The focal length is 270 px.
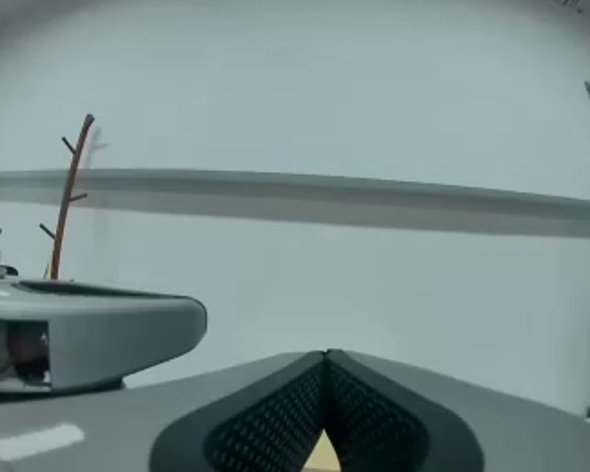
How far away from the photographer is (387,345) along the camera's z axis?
997mm

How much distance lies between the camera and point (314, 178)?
3.424 feet

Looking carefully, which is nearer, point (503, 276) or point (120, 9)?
point (503, 276)

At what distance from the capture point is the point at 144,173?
1.157 m

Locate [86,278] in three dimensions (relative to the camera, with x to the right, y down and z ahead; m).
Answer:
(-1.049, 0.223, 1.224)

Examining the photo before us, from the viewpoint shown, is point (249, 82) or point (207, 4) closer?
point (249, 82)

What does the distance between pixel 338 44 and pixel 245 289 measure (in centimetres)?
117.3

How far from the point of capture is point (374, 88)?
1030 mm

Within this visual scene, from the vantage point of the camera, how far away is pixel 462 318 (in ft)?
3.181

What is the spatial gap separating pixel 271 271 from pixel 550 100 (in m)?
1.564

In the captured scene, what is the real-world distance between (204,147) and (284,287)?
652mm

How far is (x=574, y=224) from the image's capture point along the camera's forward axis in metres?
0.944

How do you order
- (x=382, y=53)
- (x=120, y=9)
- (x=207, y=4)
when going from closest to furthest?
(x=382, y=53)
(x=207, y=4)
(x=120, y=9)

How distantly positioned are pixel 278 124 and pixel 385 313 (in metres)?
0.863

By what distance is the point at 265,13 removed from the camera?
1188 mm

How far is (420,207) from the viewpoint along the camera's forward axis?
1.070 meters

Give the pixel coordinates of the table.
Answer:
[316, 454]

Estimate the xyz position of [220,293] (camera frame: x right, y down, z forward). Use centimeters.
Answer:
(-30.8, 23.6, 112.1)
